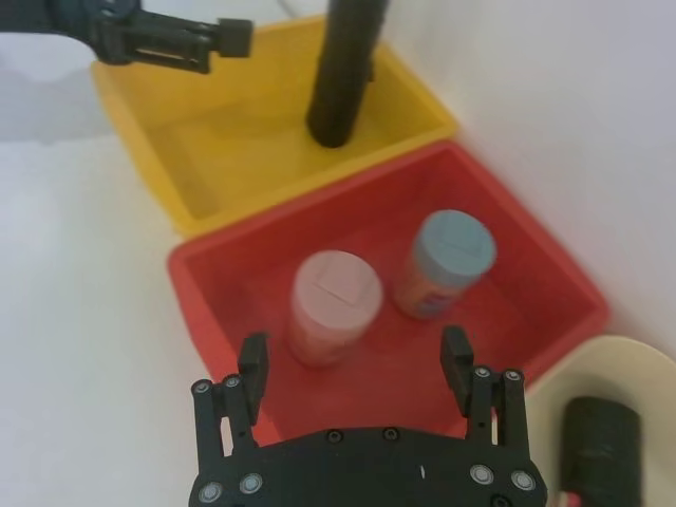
> From where this photo was taken, how far away is the pink-lidded jar at pixel [336, 296]? No need to be exact.
23 cm
> Tell me the width of the pink-lidded jar at pixel [336, 296] in the real world. No need to be exact.
5 cm
